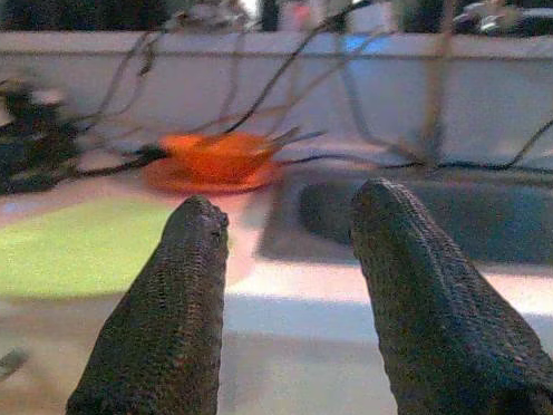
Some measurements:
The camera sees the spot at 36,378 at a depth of 41 cm.
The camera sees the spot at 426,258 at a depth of 7 cm.
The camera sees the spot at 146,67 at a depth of 82 cm.
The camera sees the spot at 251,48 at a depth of 79 cm.
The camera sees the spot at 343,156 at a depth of 84 cm.
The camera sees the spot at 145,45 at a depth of 80 cm.
